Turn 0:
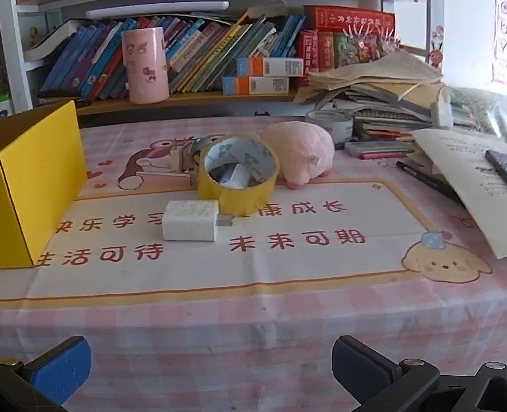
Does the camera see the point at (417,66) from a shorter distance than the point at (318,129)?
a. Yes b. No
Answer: b
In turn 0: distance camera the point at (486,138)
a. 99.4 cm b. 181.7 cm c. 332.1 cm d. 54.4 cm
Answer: d
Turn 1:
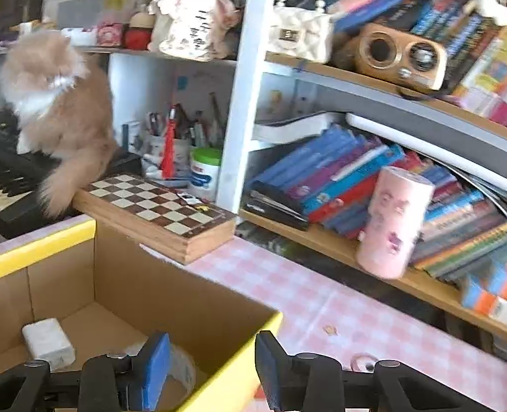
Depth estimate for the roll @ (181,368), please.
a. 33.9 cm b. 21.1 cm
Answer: a
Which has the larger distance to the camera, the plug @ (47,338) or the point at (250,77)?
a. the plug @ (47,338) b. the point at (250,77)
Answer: b
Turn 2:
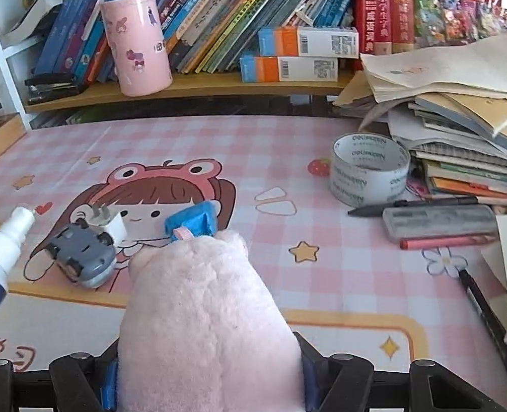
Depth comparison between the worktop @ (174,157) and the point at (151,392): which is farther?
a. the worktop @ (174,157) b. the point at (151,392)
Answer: a
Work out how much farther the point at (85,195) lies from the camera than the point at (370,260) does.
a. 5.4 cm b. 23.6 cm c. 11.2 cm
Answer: c
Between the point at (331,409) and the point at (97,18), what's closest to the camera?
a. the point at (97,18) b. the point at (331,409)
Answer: b
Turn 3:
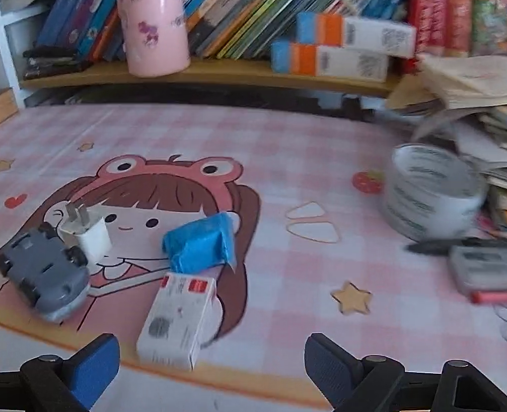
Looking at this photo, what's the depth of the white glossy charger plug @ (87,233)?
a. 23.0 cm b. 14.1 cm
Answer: a
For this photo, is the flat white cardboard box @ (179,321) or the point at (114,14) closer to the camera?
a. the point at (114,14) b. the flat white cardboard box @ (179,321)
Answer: b
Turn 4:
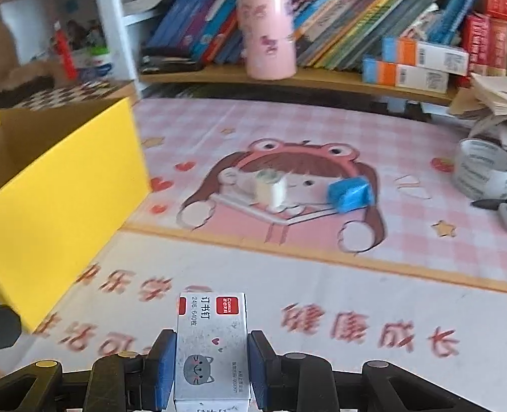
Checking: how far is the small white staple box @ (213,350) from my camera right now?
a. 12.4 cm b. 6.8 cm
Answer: a
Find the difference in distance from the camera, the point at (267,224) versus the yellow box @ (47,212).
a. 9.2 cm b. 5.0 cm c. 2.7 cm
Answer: a
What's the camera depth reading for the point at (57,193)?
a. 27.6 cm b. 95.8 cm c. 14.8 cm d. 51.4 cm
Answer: a
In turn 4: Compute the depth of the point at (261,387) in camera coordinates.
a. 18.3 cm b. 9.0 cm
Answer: b
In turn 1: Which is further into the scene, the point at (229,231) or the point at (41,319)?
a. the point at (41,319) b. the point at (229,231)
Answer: b
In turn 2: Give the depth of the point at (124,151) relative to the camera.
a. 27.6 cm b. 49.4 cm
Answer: b
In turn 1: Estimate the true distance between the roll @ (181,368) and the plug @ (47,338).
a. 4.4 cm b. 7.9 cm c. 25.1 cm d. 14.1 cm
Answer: d
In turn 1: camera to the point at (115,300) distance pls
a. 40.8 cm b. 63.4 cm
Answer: a
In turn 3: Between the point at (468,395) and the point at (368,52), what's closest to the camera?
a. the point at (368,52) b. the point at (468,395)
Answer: b
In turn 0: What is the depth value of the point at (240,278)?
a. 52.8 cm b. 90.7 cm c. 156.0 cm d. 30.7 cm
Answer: d
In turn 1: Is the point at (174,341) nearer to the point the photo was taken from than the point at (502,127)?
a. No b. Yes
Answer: b
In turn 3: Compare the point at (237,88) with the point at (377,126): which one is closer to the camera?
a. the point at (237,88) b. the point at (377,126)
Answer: b
